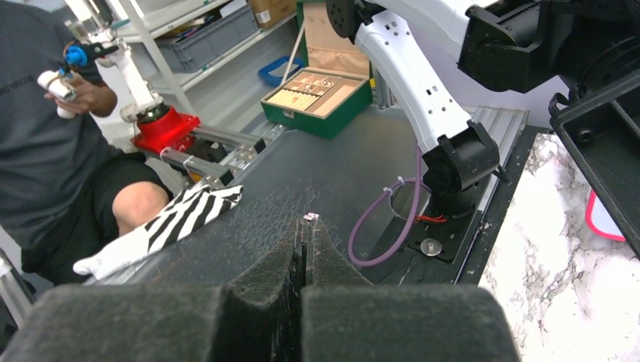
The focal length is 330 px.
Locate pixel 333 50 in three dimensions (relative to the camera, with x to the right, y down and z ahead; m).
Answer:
(0.029, -0.342, 0.839)

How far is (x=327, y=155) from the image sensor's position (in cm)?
71.8

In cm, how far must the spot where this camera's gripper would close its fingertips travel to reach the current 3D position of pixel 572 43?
23.8

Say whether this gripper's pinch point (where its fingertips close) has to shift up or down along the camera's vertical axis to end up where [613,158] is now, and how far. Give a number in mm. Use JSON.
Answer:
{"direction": "up", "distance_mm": 30}

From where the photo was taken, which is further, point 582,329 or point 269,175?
point 269,175

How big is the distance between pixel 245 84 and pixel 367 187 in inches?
89.85

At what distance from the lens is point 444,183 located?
43.7cm

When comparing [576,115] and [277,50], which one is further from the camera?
[277,50]

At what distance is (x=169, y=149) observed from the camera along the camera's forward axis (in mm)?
888

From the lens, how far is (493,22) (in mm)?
268

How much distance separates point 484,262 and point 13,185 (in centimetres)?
101.5

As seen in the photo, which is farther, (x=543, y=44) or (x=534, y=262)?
(x=534, y=262)

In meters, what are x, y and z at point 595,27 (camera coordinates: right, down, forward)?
(0.186, -0.106, 0.220)

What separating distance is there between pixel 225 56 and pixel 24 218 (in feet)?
4.804

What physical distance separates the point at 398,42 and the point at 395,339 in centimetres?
46.0

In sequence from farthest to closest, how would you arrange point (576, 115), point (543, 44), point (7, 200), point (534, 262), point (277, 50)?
point (277, 50), point (7, 200), point (534, 262), point (543, 44), point (576, 115)

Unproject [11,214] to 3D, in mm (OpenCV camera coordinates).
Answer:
(-764, 78, 796)

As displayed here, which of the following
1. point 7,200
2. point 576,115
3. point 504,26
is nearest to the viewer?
point 576,115

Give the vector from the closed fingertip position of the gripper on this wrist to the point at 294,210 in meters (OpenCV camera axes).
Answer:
(-0.046, 0.033, 0.473)

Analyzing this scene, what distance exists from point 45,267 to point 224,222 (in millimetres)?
586

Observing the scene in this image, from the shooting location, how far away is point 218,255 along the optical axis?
59.0cm

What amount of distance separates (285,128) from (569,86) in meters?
0.668

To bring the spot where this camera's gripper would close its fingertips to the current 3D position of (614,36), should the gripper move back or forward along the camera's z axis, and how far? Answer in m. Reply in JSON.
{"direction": "forward", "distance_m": 0.056}

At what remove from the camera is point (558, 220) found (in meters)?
0.463

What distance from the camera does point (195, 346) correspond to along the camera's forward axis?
3.0 cm

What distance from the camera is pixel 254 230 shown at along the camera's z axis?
24.08 inches

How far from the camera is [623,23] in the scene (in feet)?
0.643
